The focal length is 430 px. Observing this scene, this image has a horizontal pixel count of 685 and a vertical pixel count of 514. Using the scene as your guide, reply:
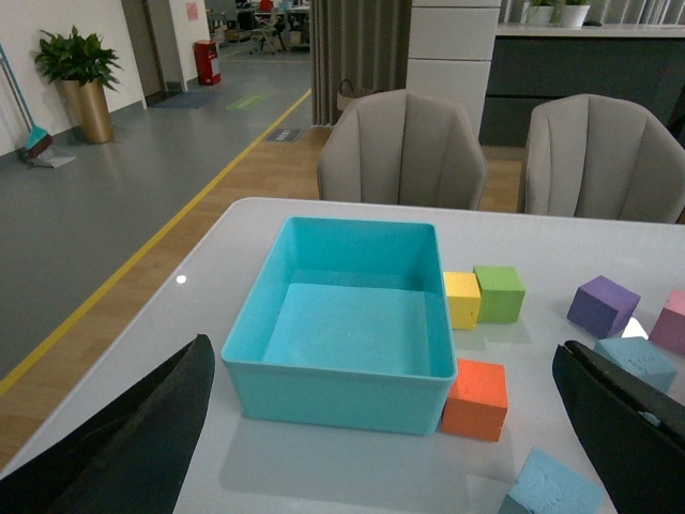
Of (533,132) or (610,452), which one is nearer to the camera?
(610,452)

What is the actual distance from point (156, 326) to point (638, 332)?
2.307 feet

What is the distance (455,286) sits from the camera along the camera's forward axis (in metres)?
0.601

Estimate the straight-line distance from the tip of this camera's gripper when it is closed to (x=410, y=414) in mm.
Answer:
377

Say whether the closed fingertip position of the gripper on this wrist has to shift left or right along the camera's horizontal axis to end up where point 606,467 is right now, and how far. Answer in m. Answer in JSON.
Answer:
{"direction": "right", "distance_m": 0.044}

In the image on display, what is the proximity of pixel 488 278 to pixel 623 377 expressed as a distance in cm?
55.2

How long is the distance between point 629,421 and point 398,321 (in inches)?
21.86

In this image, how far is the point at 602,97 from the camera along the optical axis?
0.997 meters

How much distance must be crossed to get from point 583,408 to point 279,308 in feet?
1.885

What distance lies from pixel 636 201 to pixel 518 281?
0.644 meters

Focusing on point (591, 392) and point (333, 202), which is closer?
point (591, 392)

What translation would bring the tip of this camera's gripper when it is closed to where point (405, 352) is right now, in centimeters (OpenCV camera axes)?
(7.6, 9.9, 47.4)

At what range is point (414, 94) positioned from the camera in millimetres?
987

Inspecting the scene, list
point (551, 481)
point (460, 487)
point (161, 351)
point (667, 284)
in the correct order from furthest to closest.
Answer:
point (667, 284), point (161, 351), point (460, 487), point (551, 481)

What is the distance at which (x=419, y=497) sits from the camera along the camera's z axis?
417mm

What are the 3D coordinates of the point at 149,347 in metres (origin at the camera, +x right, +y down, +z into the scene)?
(-0.270, 0.118, 0.596)

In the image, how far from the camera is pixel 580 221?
0.936 metres

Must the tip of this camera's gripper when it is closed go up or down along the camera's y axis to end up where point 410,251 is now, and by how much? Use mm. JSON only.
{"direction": "up", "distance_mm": 41}

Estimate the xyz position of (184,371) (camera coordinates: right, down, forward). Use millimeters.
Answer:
(-31, 22, 85)

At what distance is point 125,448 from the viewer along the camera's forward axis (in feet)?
0.219

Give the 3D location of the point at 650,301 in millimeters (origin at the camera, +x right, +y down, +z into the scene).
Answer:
(488, 61, 670)

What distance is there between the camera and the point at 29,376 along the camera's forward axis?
4.974 ft

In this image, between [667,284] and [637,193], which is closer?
[667,284]

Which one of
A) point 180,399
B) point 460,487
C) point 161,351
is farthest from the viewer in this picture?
point 161,351

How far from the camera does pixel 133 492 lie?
0.070 m

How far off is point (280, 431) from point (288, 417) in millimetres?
20

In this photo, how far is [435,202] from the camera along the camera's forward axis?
3.453 feet
